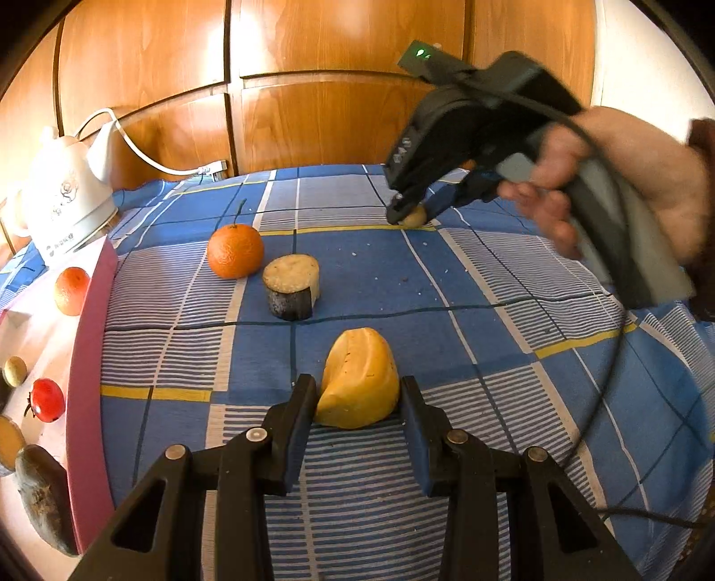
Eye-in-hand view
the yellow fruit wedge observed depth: 10.0 centimetres
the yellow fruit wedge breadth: 3.2 centimetres
